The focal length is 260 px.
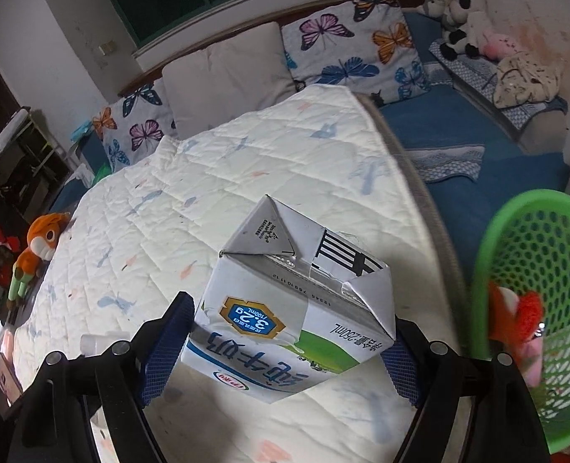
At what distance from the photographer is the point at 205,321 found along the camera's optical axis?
96 millimetres

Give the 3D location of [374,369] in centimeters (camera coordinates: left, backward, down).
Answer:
(-6.8, -16.5, 10.4)

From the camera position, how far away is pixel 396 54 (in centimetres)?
79.0

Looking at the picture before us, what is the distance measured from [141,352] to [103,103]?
1.755m

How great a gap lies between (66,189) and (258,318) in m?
1.909

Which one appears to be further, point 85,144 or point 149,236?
point 85,144

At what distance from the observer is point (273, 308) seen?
0.084 m

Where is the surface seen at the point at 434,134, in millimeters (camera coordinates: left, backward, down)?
(-506, -721, -322)

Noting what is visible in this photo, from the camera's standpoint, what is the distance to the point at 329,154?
32.8 cm

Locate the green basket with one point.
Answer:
(550,312)

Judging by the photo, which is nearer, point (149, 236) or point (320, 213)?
point (320, 213)

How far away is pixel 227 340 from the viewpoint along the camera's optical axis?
99mm

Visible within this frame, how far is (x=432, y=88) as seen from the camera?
0.890 metres

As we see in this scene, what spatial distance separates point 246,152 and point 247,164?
3.6cm

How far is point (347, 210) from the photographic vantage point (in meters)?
0.264

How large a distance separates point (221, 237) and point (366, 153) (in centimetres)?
20.9

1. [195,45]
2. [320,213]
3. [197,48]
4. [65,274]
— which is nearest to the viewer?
[320,213]

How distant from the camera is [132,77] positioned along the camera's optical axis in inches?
55.41
